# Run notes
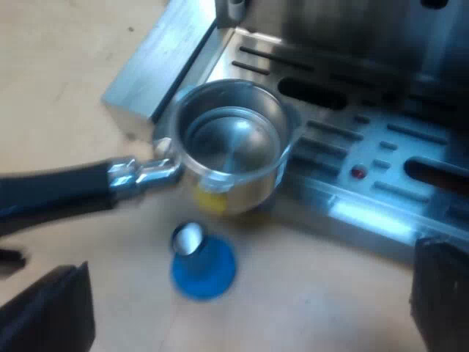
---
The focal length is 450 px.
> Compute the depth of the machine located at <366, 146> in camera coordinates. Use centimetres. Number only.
32.4
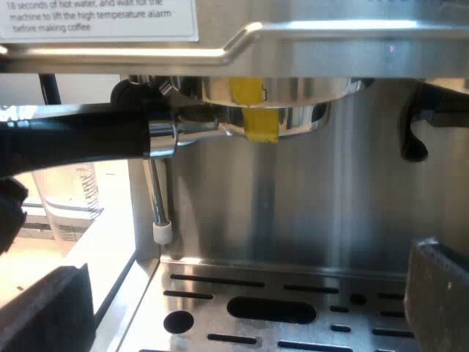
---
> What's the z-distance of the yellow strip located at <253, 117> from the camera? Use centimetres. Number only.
20.3
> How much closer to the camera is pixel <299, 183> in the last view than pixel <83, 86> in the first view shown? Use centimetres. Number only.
16.5
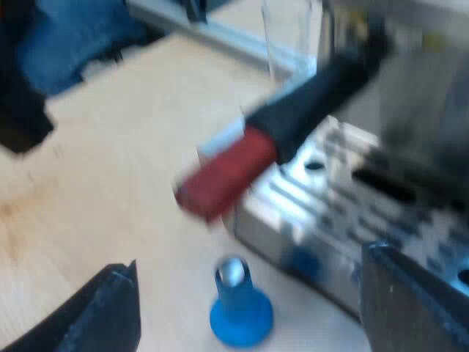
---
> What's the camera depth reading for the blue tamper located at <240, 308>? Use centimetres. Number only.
32.6
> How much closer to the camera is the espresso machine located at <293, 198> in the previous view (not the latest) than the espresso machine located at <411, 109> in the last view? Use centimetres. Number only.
6.5
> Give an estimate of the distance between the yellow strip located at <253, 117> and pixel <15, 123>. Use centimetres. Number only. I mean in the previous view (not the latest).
10.1
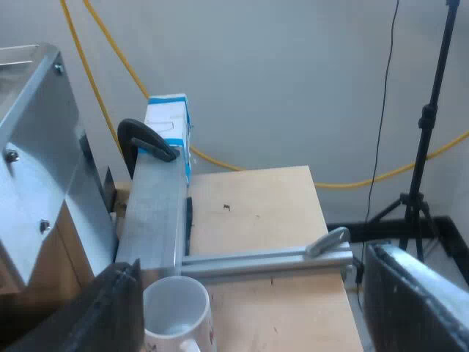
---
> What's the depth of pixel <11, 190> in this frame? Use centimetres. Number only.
34.7
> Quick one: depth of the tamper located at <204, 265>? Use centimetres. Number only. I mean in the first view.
31.2
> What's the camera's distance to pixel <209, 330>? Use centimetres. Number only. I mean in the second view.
27.3
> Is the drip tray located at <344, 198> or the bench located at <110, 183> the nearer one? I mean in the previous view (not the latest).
drip tray
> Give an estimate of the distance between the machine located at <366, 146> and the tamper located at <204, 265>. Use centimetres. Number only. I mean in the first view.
14.4
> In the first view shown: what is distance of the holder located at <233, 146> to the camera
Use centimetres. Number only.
23.3
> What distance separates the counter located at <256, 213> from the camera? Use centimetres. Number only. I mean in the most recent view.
76.5
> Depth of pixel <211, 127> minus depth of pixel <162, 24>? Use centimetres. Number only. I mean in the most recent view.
19.2
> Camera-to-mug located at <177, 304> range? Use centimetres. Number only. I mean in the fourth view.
53.6
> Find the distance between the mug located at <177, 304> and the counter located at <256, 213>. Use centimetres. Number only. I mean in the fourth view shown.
26.9
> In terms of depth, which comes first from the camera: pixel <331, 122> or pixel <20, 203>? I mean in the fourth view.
pixel <20, 203>
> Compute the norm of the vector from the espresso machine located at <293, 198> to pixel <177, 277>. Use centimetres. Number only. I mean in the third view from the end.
9.9
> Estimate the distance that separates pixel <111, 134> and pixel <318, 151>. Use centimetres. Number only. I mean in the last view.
63.8
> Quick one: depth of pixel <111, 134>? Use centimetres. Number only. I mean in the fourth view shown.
132.6
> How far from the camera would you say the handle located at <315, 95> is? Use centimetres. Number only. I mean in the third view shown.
22.9
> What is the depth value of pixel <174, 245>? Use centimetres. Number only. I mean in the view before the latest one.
42.3
